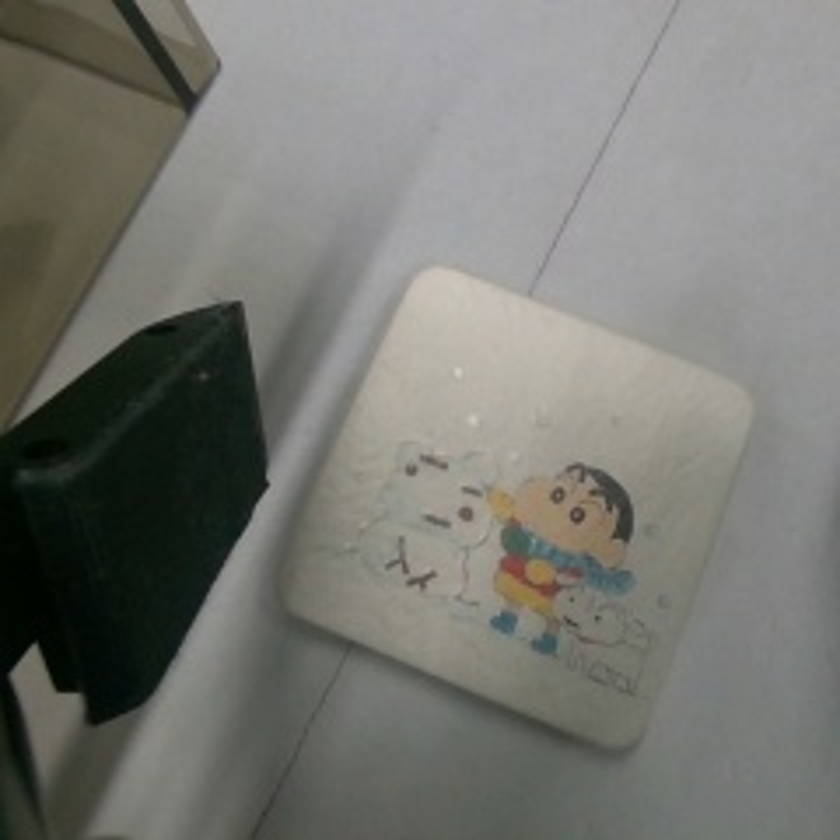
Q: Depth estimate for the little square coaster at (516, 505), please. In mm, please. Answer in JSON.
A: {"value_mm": 115}
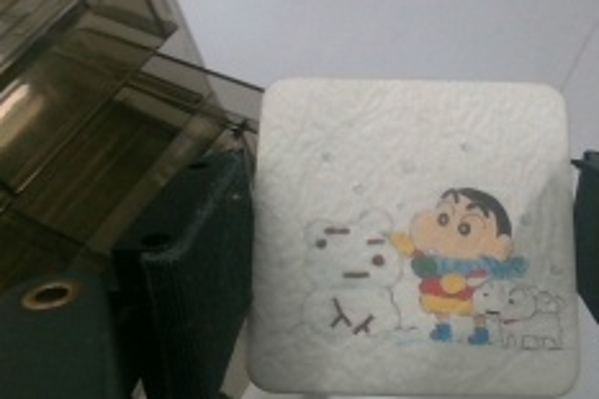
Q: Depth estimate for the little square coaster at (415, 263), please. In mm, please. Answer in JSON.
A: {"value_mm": 89}
